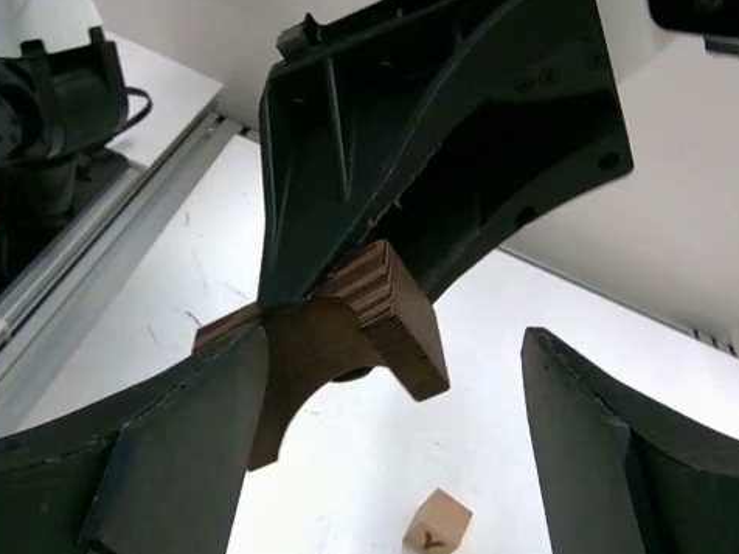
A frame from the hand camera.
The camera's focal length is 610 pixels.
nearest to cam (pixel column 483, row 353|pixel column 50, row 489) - pixel column 50, row 489
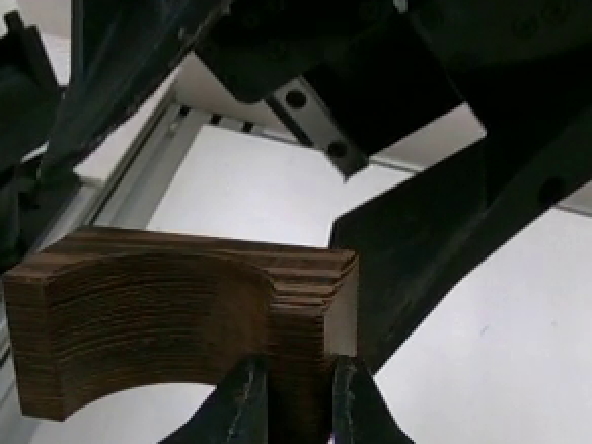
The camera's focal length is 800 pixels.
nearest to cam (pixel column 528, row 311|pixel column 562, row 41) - pixel column 562, row 41
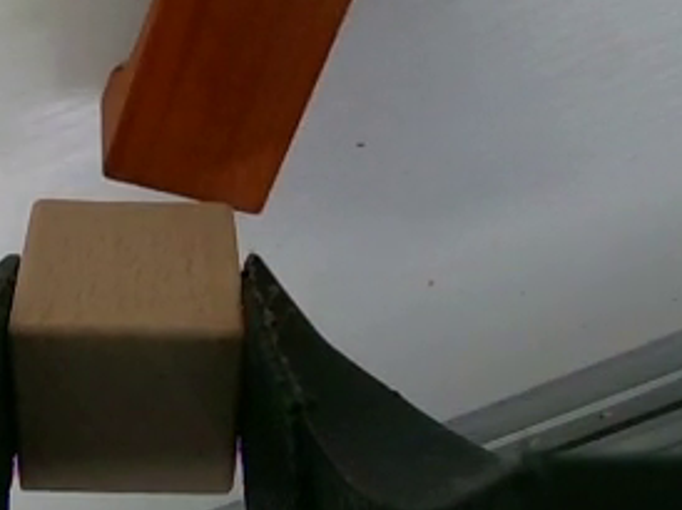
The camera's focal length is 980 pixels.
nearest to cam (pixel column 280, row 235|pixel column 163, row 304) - pixel column 163, row 304
